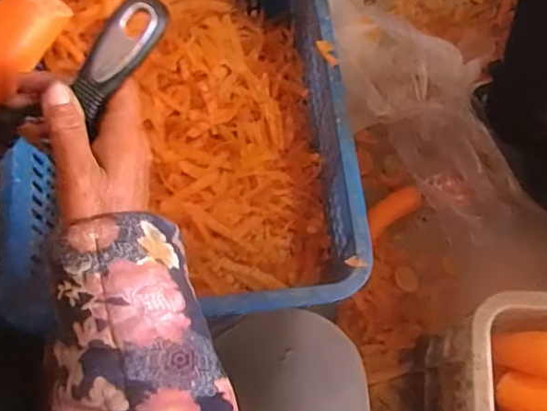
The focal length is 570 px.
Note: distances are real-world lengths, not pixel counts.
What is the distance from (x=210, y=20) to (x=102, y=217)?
50.5cm

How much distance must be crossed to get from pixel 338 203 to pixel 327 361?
0.260 meters

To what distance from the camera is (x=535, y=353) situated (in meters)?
0.539

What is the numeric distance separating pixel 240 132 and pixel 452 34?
1.343 feet

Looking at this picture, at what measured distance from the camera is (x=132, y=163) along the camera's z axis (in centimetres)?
35.0

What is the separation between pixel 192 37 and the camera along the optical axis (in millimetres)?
736

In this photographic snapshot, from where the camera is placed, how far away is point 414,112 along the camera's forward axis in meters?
0.826

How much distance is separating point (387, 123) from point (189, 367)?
59.2 centimetres

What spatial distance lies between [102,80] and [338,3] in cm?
66.4

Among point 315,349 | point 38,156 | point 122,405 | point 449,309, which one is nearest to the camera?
point 122,405

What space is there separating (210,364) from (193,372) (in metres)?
0.013

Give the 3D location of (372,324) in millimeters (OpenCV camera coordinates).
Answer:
(133, 160, 780)

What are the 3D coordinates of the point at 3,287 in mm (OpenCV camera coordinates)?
(-279, 85, 585)

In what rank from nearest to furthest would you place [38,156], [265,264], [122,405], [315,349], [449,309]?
[122,405]
[315,349]
[38,156]
[265,264]
[449,309]

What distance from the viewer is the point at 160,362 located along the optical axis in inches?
13.02

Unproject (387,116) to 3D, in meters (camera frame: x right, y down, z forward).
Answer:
(0.164, -0.129, 0.835)

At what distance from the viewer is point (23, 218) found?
585 millimetres

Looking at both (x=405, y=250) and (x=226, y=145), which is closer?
(x=226, y=145)

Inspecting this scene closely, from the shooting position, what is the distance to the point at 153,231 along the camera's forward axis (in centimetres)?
34.8

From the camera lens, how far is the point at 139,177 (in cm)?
35.5

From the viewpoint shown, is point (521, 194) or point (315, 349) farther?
point (521, 194)

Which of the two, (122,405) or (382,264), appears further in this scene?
(382,264)

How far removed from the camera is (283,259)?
2.360ft
